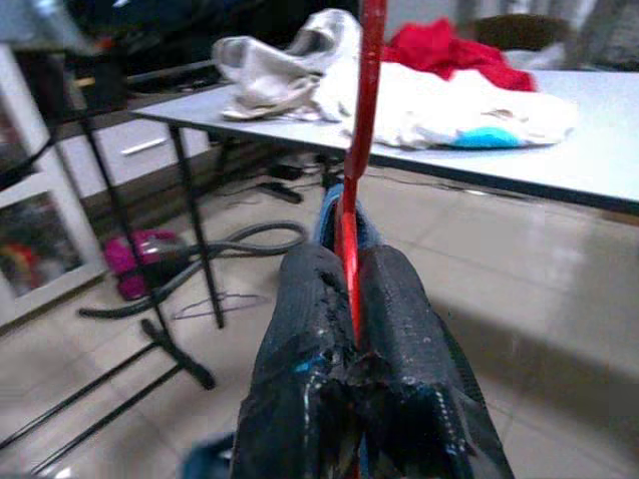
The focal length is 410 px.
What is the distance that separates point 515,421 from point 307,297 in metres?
1.057

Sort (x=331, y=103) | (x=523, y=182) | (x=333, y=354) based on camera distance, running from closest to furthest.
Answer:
(x=333, y=354), (x=523, y=182), (x=331, y=103)

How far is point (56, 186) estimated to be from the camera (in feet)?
4.150

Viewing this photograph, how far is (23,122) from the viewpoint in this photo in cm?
113.8

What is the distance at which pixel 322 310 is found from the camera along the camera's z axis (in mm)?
66

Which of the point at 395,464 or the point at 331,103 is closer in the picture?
the point at 395,464

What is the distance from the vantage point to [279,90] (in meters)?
0.788

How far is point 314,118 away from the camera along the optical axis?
2.418 ft

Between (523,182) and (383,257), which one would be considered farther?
(523,182)

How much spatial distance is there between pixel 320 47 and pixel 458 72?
0.290 m

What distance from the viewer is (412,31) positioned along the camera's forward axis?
29.12 inches

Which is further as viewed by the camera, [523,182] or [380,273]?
[523,182]

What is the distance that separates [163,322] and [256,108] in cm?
67.4

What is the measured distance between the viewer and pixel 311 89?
0.735 meters

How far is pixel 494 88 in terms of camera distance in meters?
0.632

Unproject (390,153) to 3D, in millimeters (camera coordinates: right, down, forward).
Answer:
(97, -118, 550)

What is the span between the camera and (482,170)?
0.483 meters

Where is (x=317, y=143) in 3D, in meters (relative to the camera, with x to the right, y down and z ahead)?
(-0.004, -0.149, 0.623)

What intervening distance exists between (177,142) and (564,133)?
0.792m

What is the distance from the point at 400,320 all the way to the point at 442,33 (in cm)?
80.1

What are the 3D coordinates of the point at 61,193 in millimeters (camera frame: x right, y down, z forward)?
(-825, -146, 1281)

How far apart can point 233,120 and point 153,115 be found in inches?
9.14

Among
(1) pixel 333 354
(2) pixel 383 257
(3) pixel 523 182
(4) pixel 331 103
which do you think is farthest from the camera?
(4) pixel 331 103
